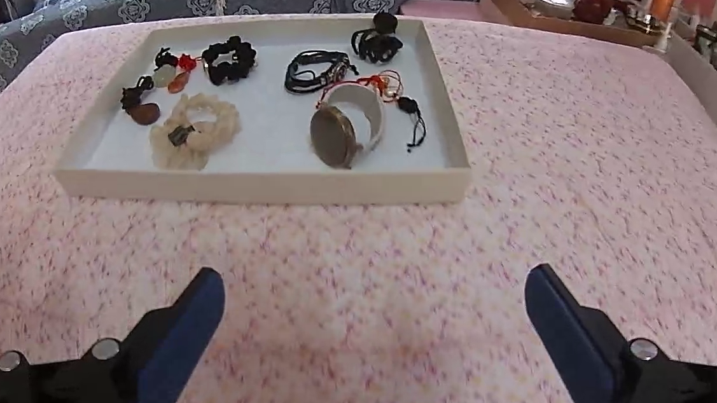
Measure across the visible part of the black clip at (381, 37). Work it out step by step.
Actual size ≈ 5.5 cm
Edges: (359, 58), (397, 24)
Size in the image = √((397 − 359)² + (58 − 24)²) = 51 px
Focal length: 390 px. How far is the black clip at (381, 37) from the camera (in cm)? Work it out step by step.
Depth = focal length × actual size / size in the image = 390 × 5.5 / 51 = 42.1 cm
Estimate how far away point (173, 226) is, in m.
0.253
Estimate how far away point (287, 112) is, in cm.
34.5
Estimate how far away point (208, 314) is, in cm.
9.7
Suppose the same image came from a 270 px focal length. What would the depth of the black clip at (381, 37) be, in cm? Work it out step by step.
Depth = focal length × actual size / size in the image = 270 × 5.5 / 51 = 29.1 cm
